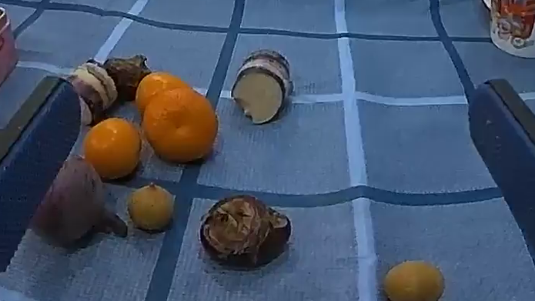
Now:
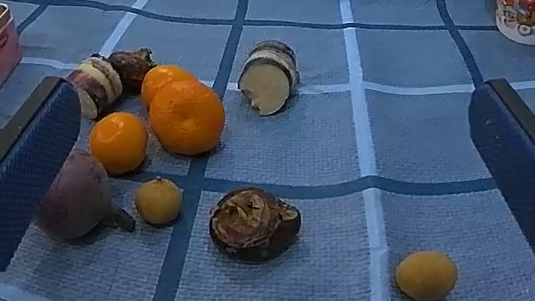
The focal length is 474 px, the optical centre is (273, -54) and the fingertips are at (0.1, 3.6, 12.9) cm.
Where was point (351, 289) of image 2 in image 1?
[340, 296]
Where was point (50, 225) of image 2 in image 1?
[46, 229]
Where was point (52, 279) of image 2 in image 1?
[47, 282]
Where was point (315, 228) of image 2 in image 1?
[306, 236]
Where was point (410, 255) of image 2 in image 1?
[398, 264]
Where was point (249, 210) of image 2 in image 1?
[240, 218]
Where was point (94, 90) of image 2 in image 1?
[89, 96]
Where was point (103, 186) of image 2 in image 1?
[97, 192]
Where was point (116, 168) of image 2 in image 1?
[110, 174]
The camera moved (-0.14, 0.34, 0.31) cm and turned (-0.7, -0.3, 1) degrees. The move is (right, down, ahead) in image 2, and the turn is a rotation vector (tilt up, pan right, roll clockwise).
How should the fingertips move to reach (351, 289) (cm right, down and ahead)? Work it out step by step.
In image 1: (340, 296)
Lens distortion: too large to triangulate
Estimated depth ≈ 18.6 cm
Right of the camera ≈ 3.8 cm
Down from the camera ≈ 16.8 cm
Offset = (right, down, depth) - fingertips = (3.8, 16.8, 18.6) - (0.1, 3.6, 12.9) = (3.7, 13.2, 5.7) cm
Between the fingers? no
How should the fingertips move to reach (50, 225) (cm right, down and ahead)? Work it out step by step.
In image 1: (46, 229)
Lens distortion: too large to triangulate
Estimated depth ≈ 19.2 cm
Right of the camera ≈ -11.4 cm
Down from the camera ≈ 14.3 cm
Offset = (right, down, depth) - fingertips = (-11.4, 14.3, 19.2) - (0.1, 3.6, 12.9) = (-11.5, 10.7, 6.3) cm
Between the fingers? no
